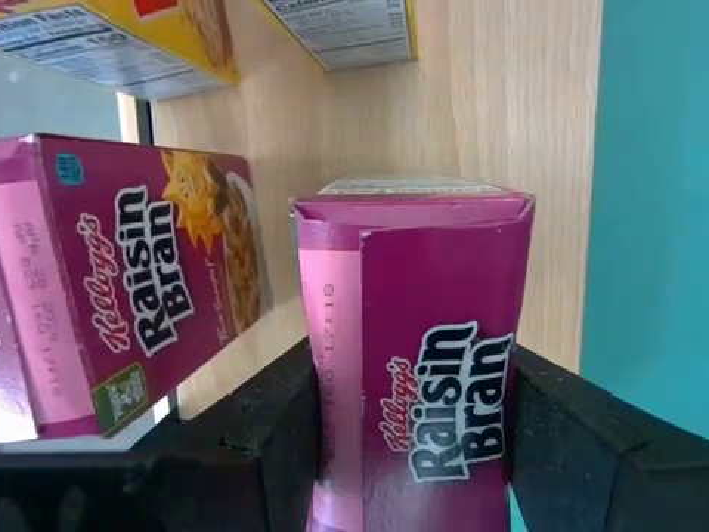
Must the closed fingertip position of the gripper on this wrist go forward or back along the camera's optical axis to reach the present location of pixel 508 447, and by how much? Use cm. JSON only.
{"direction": "back", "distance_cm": 2.0}

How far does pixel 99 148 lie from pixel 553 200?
171 millimetres

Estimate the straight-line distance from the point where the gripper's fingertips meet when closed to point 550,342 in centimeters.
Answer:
13.2

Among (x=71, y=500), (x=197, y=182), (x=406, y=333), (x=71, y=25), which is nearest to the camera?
(x=71, y=500)

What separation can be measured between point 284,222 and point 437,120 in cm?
8.2

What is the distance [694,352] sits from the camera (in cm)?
24.8

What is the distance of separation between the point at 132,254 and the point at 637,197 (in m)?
0.233

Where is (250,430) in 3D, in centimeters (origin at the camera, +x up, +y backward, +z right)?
(-2.2, -6.4, -1.4)

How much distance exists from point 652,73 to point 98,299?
0.840ft

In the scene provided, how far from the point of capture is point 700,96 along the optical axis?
22.7cm

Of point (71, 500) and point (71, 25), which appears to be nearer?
point (71, 500)

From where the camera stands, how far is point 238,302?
0.639ft

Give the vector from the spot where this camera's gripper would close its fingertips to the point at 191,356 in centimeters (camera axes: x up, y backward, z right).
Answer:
(-0.9, -4.6, -6.5)

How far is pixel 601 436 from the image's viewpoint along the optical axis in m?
0.062

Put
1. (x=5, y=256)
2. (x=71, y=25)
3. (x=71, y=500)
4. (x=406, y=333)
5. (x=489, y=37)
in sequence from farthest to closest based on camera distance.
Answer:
(x=489, y=37), (x=71, y=25), (x=5, y=256), (x=406, y=333), (x=71, y=500)

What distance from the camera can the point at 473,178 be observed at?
0.207 metres

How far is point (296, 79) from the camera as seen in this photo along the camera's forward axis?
210 mm

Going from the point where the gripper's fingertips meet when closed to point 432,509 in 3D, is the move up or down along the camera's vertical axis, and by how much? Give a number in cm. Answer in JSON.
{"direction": "down", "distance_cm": 2.4}

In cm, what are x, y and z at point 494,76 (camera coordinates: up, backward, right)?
(7.9, -19.9, 5.8)

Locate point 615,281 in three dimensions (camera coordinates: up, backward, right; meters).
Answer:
(-0.008, -0.248, 0.137)

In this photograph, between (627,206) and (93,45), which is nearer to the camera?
(93,45)

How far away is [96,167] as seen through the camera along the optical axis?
119mm

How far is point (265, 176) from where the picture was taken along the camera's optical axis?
220 mm

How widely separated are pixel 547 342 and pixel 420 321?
0.160 meters

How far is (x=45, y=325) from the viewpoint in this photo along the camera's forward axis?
10.9 centimetres

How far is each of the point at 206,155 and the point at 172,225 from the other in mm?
39

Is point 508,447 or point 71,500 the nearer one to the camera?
point 71,500
